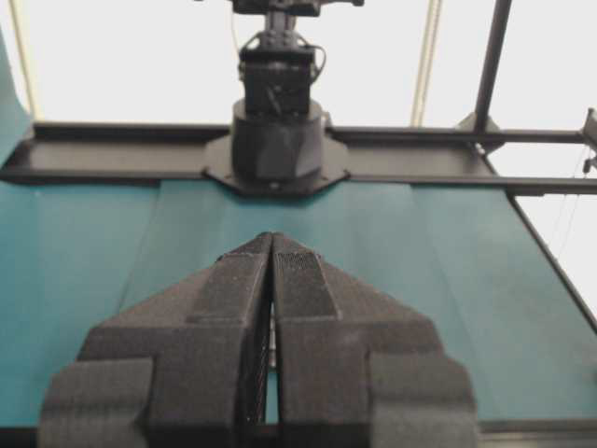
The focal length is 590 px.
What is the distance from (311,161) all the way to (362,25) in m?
0.477

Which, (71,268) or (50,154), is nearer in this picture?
(71,268)

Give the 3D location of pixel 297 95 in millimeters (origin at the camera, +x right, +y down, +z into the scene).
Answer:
(9, -122, 583)

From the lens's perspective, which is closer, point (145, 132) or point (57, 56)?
point (145, 132)

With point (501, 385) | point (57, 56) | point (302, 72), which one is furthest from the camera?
point (57, 56)

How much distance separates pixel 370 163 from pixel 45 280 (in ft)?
1.258

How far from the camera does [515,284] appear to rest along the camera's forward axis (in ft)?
1.637

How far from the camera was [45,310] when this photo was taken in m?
0.462

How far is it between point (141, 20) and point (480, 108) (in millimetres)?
582

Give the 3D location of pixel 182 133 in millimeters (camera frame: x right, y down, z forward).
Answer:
(-134, -111, 758)

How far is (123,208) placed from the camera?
0.604 m

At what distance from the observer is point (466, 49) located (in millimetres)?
1030

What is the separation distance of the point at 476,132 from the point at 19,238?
0.567 m

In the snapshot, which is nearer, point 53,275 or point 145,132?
point 53,275

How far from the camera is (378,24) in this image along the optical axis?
1.013m

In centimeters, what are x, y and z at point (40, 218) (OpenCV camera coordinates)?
(-24.4, -0.1, 58.6)

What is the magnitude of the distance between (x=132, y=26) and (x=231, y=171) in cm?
50.3

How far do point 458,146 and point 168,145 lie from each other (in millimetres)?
365

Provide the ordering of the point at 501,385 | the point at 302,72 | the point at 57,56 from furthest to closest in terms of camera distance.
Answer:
the point at 57,56 > the point at 302,72 > the point at 501,385

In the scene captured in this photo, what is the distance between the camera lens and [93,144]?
74.2cm

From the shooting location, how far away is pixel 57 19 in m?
1.006

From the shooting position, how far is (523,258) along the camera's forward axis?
534 millimetres

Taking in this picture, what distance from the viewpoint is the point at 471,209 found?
2.004 ft
